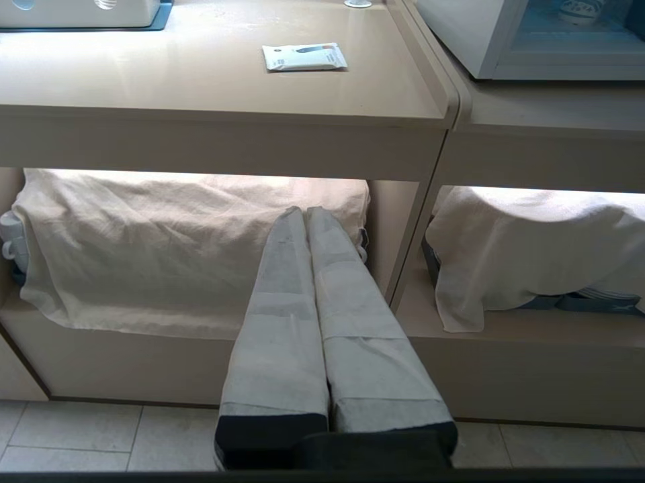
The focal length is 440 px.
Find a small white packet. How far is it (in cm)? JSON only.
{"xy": [319, 56], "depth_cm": 68.4}
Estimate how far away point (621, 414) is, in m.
1.104
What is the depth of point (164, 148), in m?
0.605
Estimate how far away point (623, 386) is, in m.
1.003
